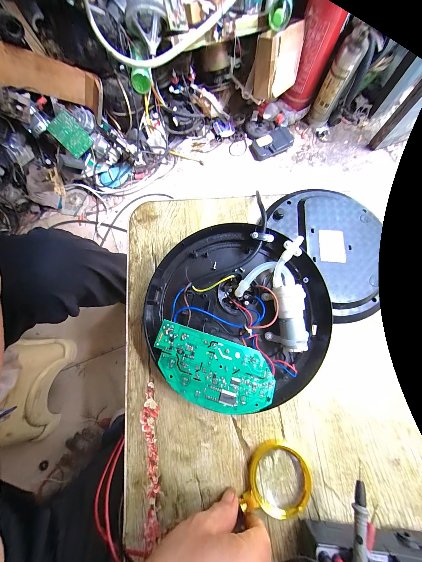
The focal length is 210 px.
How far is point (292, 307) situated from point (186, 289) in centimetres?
12.8

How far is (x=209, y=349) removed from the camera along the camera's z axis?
24.4 cm

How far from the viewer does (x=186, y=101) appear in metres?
0.838

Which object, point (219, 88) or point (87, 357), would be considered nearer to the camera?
point (87, 357)

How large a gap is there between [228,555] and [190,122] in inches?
44.13

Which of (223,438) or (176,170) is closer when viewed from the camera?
(223,438)

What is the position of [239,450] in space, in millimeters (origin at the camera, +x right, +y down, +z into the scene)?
(34, 205, 252)

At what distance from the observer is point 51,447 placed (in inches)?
25.98

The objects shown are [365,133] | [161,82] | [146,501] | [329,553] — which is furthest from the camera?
[365,133]

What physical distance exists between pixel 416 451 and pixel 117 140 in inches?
43.50

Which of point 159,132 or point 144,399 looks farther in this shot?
point 159,132

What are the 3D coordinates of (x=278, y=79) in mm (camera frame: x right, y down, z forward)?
(242, -724, 748)

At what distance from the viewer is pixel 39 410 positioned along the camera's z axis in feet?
1.881

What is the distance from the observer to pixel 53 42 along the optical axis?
68.5 centimetres

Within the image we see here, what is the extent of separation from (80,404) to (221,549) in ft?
2.326

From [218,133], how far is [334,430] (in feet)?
3.581

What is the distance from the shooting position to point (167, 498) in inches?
9.36

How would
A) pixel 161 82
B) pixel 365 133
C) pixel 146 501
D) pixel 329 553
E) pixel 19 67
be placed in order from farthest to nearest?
pixel 365 133, pixel 161 82, pixel 19 67, pixel 146 501, pixel 329 553

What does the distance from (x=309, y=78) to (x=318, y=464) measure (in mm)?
1237

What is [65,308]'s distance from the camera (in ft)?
1.011

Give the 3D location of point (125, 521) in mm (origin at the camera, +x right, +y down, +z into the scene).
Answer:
(-95, 266, 230)

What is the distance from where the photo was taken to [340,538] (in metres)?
0.216

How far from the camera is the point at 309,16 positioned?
708mm
